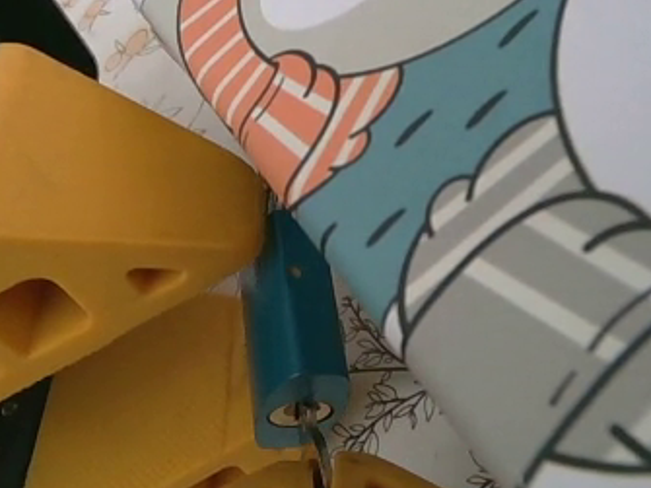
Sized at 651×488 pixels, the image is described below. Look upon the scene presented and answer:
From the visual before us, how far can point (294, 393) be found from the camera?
96 millimetres

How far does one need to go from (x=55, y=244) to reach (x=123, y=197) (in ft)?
0.035

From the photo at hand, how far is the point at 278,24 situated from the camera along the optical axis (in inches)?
2.82

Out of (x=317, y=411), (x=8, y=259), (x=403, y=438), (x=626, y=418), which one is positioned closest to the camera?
(x=626, y=418)

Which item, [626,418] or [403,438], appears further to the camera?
[403,438]

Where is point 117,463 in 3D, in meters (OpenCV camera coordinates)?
(-0.033, 0.035, 0.122)

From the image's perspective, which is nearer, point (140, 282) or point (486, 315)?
point (486, 315)

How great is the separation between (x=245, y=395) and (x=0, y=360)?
4.0 centimetres

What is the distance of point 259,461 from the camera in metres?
0.115

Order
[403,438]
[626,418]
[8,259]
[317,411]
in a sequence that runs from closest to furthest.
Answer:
[626,418]
[8,259]
[317,411]
[403,438]

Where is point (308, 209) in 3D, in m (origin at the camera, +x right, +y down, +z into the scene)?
(-0.001, -0.003, 0.061)

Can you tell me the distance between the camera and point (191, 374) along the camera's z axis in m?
0.127

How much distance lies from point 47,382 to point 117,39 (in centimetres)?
15.8

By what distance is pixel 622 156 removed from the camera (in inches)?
1.83

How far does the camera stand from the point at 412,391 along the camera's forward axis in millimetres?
132

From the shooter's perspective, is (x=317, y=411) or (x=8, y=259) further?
(x=317, y=411)

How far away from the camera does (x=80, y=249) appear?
0.083 metres

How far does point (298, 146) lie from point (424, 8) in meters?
0.015

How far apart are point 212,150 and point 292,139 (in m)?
0.039

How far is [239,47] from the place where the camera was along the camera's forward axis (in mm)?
74

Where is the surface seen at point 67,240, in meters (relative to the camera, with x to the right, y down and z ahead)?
(-0.028, 0.000, 0.081)

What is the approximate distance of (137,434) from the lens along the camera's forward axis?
4.87 inches
